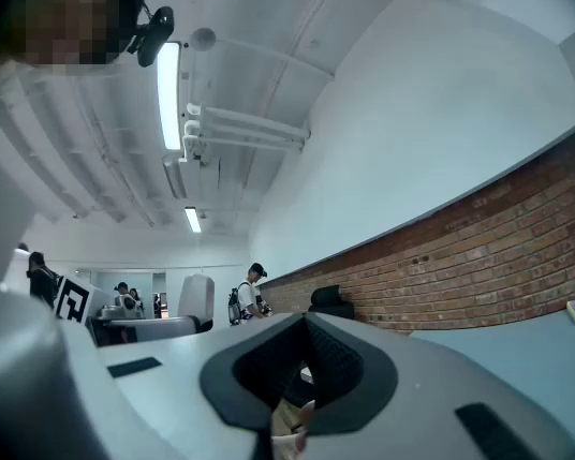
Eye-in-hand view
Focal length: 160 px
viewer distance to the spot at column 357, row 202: 3.6 feet.
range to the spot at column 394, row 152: 2.6 feet.
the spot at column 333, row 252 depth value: 4.4 feet.
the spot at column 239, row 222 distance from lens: 14.7 feet.
